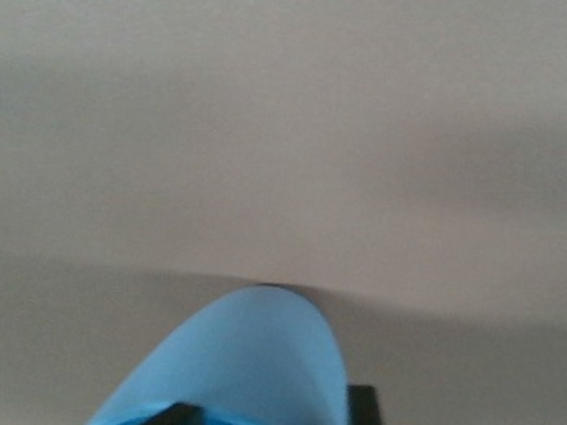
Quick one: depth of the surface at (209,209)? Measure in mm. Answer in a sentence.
The depth of the surface at (209,209) is 247 millimetres.
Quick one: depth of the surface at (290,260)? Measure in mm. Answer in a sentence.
The depth of the surface at (290,260) is 247 millimetres.
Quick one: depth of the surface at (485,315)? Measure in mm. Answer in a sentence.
The depth of the surface at (485,315) is 240 millimetres.
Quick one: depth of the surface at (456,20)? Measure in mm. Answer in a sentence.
The depth of the surface at (456,20) is 212 millimetres.
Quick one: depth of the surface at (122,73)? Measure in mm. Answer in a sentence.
The depth of the surface at (122,73) is 237 millimetres.
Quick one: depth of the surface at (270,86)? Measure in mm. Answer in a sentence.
The depth of the surface at (270,86) is 229 millimetres.
